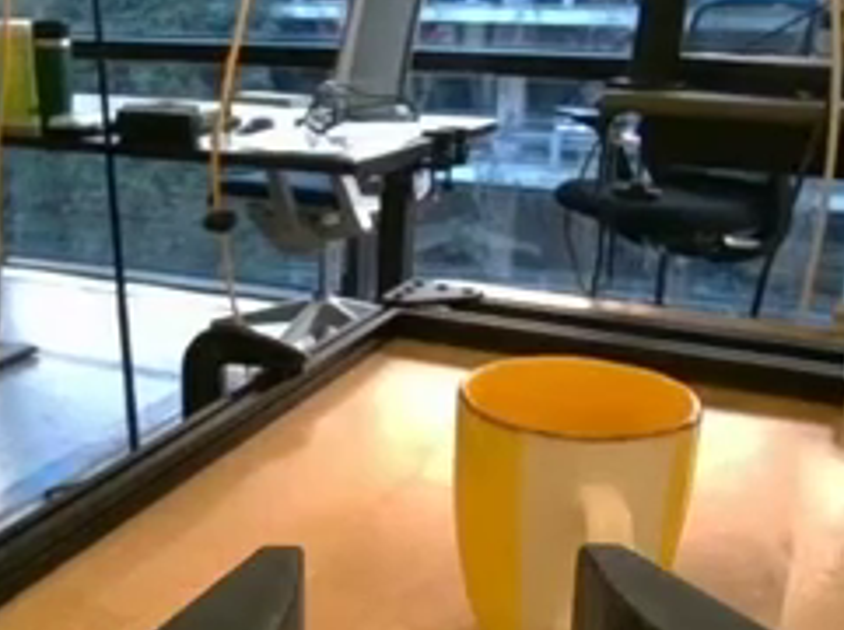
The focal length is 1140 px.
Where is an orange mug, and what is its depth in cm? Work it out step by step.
Pixel: (569, 502)
Edges: (453, 503), (682, 534)
Span in the image = √((682 - 453)² + (534 - 503)²) = 231 px
Physical span ≈ 8.0 cm
Depth = focal length · physical span / span in the image = 1140 · 8.0 / 231 = 39.5 cm
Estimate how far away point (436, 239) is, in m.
3.339
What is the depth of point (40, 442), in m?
2.838
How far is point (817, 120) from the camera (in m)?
1.006
